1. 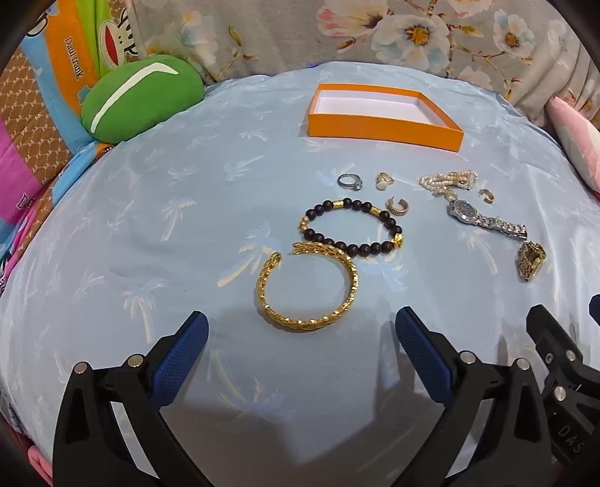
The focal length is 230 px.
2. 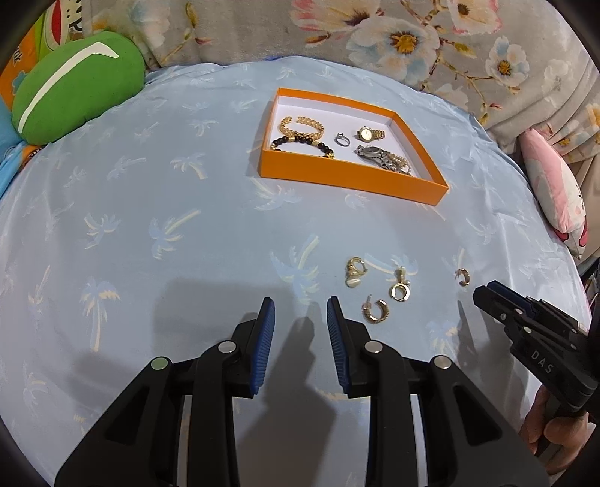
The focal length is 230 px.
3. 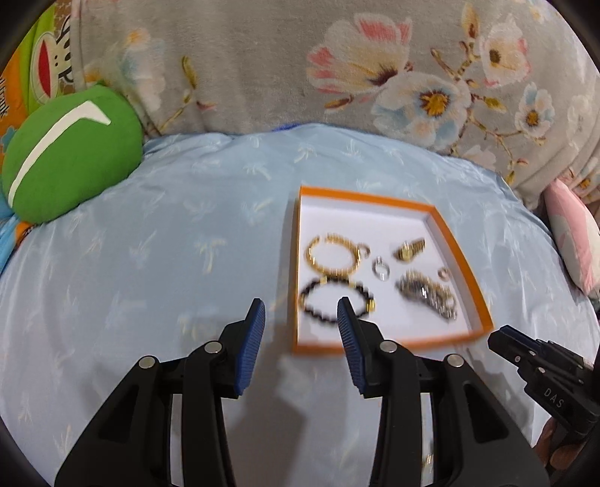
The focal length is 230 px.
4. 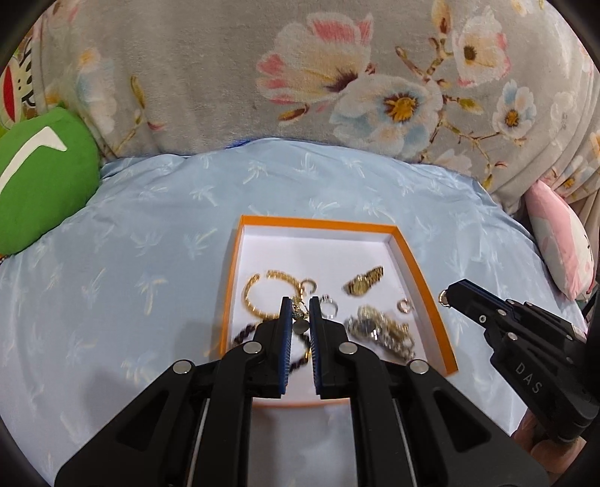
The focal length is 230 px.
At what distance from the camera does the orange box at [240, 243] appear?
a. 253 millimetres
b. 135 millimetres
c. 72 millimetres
a
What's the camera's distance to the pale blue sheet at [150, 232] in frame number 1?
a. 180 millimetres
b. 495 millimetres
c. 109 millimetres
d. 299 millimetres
a
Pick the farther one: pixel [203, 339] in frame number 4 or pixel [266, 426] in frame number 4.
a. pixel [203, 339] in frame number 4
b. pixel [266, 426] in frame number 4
a
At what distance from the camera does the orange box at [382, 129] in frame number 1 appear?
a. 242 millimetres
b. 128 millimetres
a
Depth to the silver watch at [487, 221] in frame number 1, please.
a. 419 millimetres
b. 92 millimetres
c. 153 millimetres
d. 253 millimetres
c
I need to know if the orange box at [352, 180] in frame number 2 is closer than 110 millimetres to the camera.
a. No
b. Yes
a
